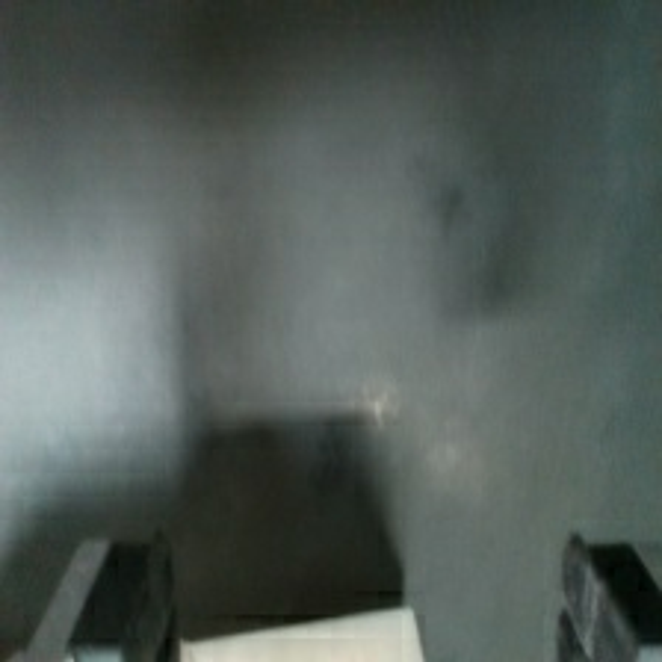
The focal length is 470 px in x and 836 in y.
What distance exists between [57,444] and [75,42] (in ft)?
0.15

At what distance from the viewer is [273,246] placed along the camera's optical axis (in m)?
0.09

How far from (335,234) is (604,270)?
0.06 m

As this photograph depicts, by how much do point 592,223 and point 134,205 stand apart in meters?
0.09

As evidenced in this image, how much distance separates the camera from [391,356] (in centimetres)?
10.0

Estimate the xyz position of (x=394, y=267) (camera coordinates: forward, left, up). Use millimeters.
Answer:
(94, -12, 7)

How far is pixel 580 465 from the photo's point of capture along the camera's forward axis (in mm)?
114

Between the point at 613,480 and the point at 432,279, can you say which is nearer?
the point at 432,279

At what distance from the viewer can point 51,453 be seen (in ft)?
0.31

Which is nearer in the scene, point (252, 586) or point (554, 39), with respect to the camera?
point (554, 39)

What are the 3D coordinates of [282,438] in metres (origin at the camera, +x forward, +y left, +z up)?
(0.102, 0.012, -0.014)

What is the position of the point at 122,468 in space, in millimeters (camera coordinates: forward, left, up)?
(99, 45, -17)

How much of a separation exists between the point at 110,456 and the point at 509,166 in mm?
87

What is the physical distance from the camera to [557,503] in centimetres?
11.7

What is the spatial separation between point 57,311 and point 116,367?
0.01 meters

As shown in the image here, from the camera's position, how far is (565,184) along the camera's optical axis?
3.69 inches

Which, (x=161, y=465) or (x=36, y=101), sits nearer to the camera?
(x=36, y=101)

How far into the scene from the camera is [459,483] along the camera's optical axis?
4.37 inches

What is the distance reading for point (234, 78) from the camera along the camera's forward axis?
3.18 inches

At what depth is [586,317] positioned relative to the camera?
103 mm

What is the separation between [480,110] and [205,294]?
5.6cm
